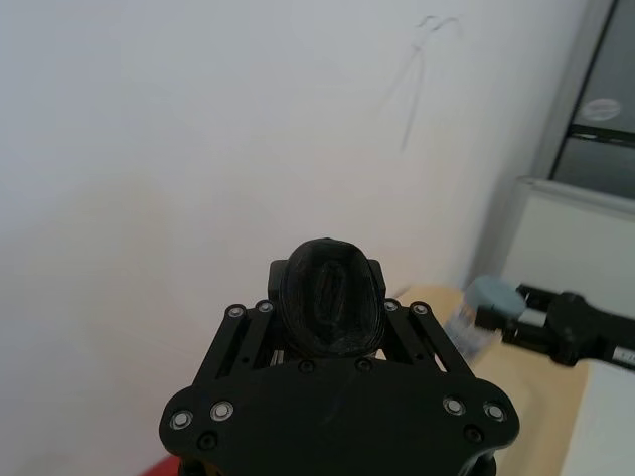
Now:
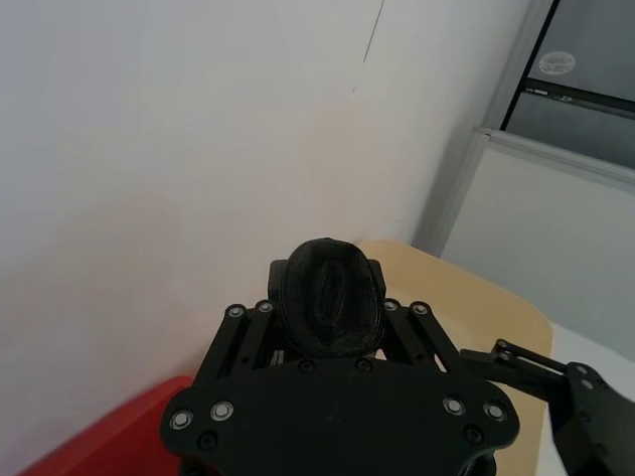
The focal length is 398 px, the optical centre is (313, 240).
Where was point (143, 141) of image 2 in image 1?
[244, 239]
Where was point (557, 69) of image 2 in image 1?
[602, 115]
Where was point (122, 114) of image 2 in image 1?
[233, 226]
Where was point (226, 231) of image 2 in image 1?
hidden
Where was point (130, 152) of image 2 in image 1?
[236, 247]
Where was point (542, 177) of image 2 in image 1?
[587, 223]
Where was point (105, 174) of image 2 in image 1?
[221, 263]
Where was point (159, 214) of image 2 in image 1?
[252, 284]
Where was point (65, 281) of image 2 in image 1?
[196, 332]
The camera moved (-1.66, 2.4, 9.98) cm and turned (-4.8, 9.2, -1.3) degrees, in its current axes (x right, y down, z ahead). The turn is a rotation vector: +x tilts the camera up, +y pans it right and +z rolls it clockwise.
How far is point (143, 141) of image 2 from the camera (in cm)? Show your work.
Same point in image 1: (244, 239)
Lens distortion: small
Corrected for the turn = (244, 239) rotated by (4.8, -9.2, 1.3) degrees = (176, 202)
Shift in y = 202 − 141 = 61 px
Pixels from centre = 202 − 240 = -38 px
Depth = (focal length × move down − pixels from centre × move ahead) ÷ shift = (398 × 2.4 − (-38) × 9.98) ÷ 61 = (955.2 − (-379.24)) ÷ 61 = 1334.44 ÷ 61 = 21.9 cm
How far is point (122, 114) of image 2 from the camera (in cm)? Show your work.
Same point in image 1: (233, 226)
Lens distortion: small
Corrected for the turn = (233, 226) rotated by (4.8, -9.2, 1.3) degrees = (164, 188)
Shift in y = 188 − 114 = 74 px
Pixels from centre = 188 − 240 = -52 px
Depth = (focal length × move down − pixels from centre × move ahead) ÷ shift = (398 × 2.4 − (-52) × 9.98) ÷ 74 = (955.2 − (-518.96)) ÷ 74 = 1474.16 ÷ 74 = 19.9 cm
